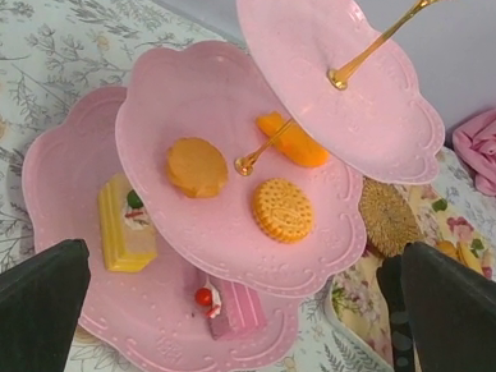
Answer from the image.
[request] If a scanner moves across this frame left to right, which of the orange biscuit at (196,161) or the woven disc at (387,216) gets scanned earlier?
[reply] the orange biscuit
[request] As a shutter curtain closes across the frame starting from the right, which is hidden last, the woven disc or the orange biscuit at (196,161)?
[reply] the orange biscuit
[request] Sweeping sideways from the photo's centre, which direction gets you to the floral tray at (357,315) before you hit the edge, left or right?
[reply] right
[request] If the goal is to get the floral tray at (357,315) nearer the photo's vertical midline, should I tap its right or left side?
[reply] right
